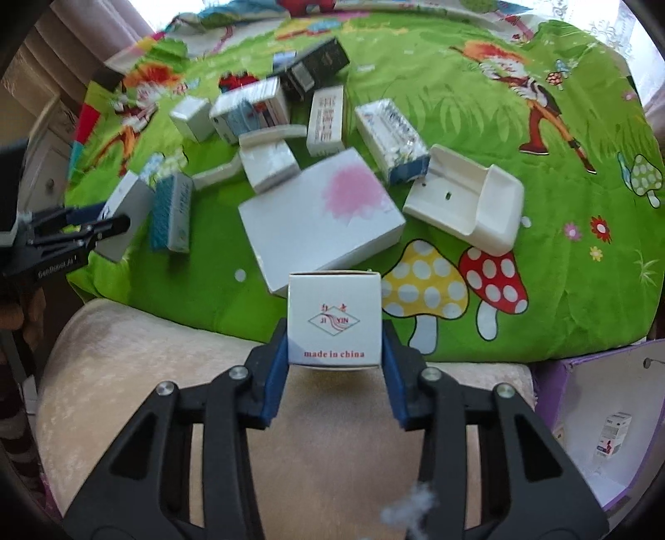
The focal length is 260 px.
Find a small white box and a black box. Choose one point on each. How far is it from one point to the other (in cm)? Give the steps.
Small white box: at (333, 321), depth ≈ 10.5 cm
Black box: at (315, 64), depth ≈ 19.6 cm
Offset in the image plane ≈ 21.6 cm
Depth offset = 19.6 − 10.5 = 9.1 cm
Distance = √(offset in the image plane² + depth offset²) = √(21.6² + 9.1²) = 23.4 cm
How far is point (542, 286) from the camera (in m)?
0.145
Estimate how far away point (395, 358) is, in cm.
8.9
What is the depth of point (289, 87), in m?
0.198
